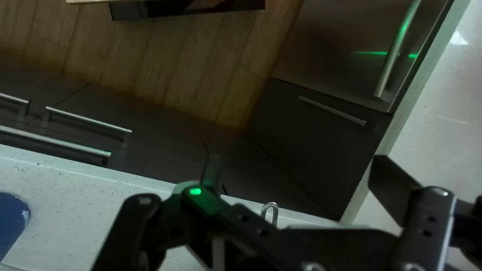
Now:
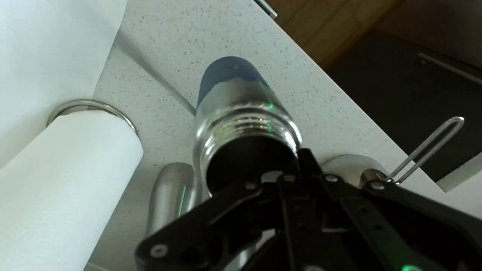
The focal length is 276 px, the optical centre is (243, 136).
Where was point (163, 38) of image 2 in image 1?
out of view
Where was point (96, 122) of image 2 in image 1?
out of view
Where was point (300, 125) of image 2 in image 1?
hidden
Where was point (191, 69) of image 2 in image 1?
[34, 242]
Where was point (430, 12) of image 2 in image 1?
[301, 55]
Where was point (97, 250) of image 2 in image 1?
out of view
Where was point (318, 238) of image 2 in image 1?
on the gripper
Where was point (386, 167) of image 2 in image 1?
hidden
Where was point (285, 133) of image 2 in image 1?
out of view
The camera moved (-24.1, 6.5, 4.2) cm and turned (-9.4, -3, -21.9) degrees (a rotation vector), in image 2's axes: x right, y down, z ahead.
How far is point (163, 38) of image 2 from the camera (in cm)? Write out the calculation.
Match in image 1: out of view, so can't triangulate
Estimated depth ~ 37.6 cm
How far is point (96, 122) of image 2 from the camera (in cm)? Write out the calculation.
Match in image 1: out of view, so can't triangulate
Estimated depth ~ 38.9 cm
